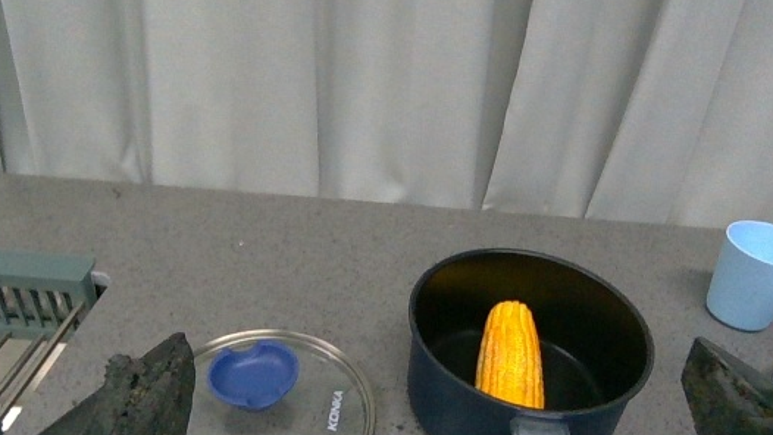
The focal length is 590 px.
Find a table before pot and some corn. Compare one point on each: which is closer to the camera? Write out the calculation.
Table before pot: at (209, 265), depth ≈ 58.7 cm
Corn: at (509, 375), depth ≈ 39.9 cm
Depths: 39.9 < 58.7
Answer: corn
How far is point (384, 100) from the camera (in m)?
0.641
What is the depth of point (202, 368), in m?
0.465
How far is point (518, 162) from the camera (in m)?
0.662
